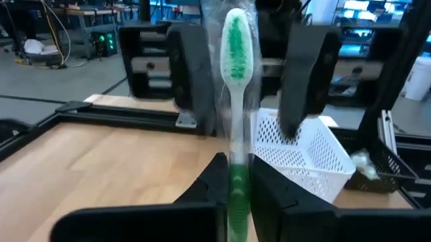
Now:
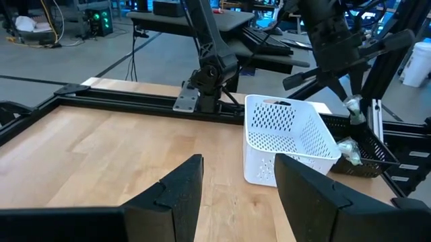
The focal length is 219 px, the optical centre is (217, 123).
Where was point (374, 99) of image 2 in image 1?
[383, 110]
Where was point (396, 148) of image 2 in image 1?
[410, 162]
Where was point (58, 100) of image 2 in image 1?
[59, 117]
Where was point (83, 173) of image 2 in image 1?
[80, 192]
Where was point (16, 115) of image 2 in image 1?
[15, 133]
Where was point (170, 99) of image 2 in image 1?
[173, 114]
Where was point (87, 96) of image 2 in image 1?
[88, 113]
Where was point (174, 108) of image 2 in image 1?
[176, 123]
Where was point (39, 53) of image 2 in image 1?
[45, 74]
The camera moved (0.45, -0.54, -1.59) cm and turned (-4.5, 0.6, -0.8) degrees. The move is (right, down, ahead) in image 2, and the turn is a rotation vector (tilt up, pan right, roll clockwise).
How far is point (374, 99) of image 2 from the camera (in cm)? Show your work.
Same point in image 1: (383, 110)
Lens distortion: small
Without the rotation = (383, 110) rotated by (4.5, -0.6, 0.8) degrees = (381, 95)
Parallax in x = 381 − 374 = 7 px, too small to triangulate
Depth ≈ 46.9 cm
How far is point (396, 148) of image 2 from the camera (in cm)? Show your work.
Same point in image 1: (410, 162)
Lens distortion: small
Without the rotation = (410, 162) rotated by (4.5, -0.6, 0.8) degrees = (403, 147)
Parallax in x = 403 − 396 = 7 px, too small to triangulate
Depth ≈ 53.0 cm
